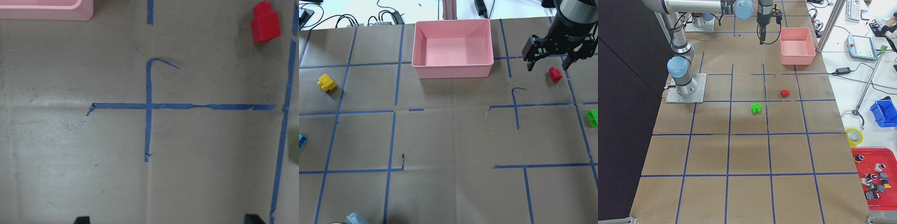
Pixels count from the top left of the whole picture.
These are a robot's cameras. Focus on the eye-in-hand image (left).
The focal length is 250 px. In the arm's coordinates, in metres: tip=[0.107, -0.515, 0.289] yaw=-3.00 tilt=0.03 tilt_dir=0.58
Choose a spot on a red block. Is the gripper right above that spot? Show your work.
Red block: at (265, 22)
Spot straight below the gripper: (157, 142)
Offset right in the picture ≈ 0.165 m
Offset up in the picture ≈ 0.189 m
Picture right, in the arm's axes = (cos(yaw), sin(yaw)) = (cos(-3.00), sin(-3.00)) = (-0.990, -0.141)
Picture up, in the arm's axes = (-sin(yaw), cos(yaw)) = (0.141, -0.990)
Move = offset right * picture right + offset up * picture up = 0.165 * (-0.990, -0.141) + 0.189 * (0.141, -0.990) = (-0.137, -0.210) m
New position = tip + move = (0.107, -0.515) + (-0.137, -0.210) = (-0.030, -0.725) m
Length of the move = sqrt((-0.137)^2 + (-0.210)^2) = 0.251 m
Lined up (within 0.02 m)? 0.251 >= 0.02, so no
